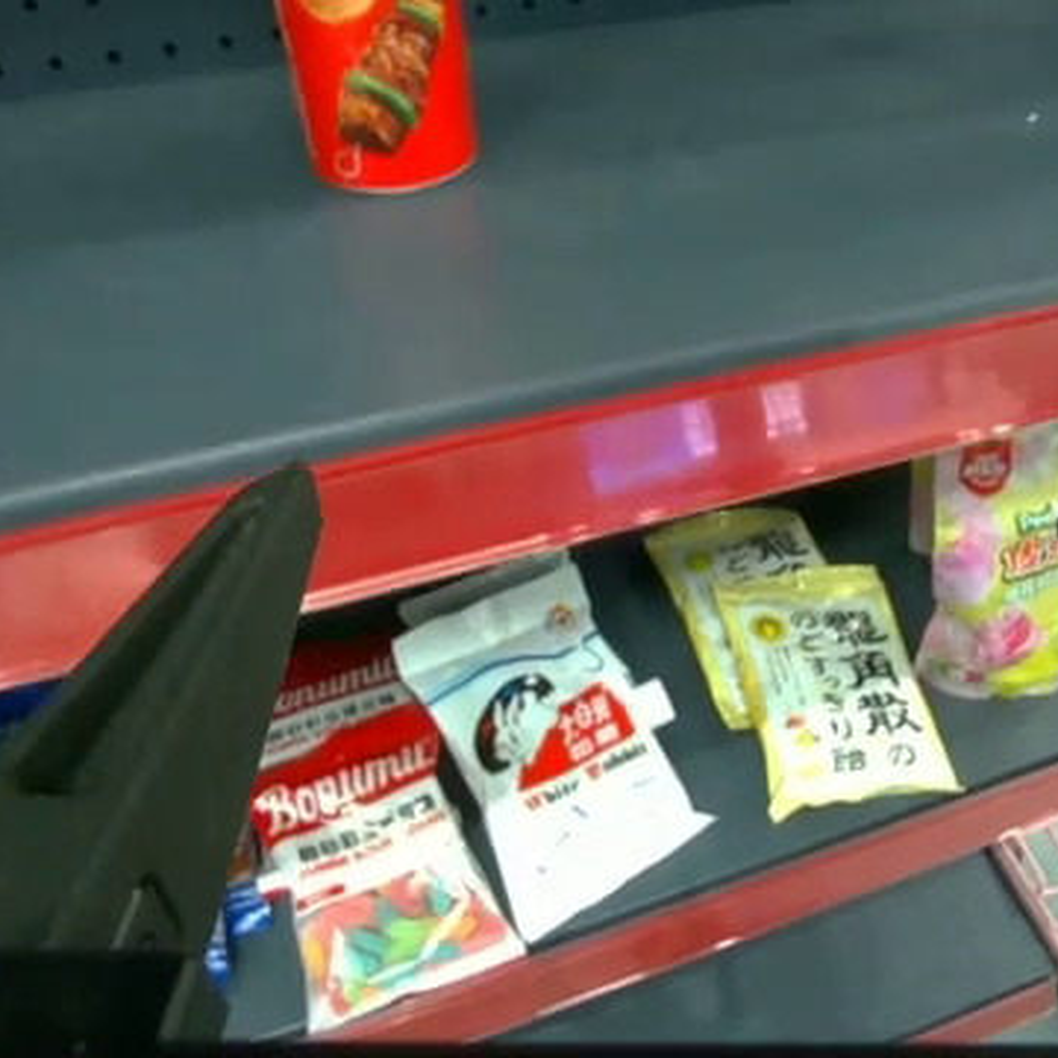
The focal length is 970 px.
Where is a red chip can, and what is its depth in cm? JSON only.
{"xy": [374, 48], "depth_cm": 33.2}
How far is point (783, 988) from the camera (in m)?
0.92
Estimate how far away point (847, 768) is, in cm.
63.7
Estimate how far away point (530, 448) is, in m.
0.28
